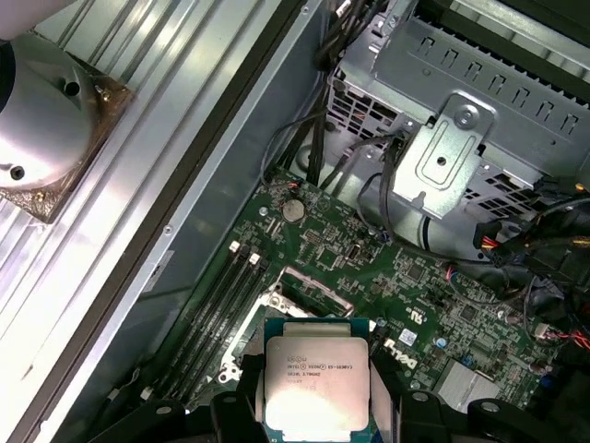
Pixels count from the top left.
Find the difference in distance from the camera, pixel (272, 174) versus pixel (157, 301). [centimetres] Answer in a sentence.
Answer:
Behind pixel (157, 301), at a greater camera distance, sits pixel (272, 174), by 7.9 centimeters.
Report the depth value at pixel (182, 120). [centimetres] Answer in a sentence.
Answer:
The distance between the camera and pixel (182, 120) comes out to 36.9 centimeters.
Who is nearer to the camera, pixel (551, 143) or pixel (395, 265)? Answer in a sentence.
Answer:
Of pixel (551, 143) and pixel (395, 265), the one in front from the camera's view is pixel (551, 143).
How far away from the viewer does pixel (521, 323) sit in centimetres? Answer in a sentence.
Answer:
In this image, the depth of pixel (521, 323) is roughly 32.0 centimeters.
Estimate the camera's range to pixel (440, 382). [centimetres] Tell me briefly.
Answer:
The camera sees pixel (440, 382) at a depth of 31.4 centimeters.
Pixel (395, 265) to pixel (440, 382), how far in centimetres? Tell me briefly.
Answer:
Pixel (395, 265) and pixel (440, 382) are 10.7 centimeters apart.
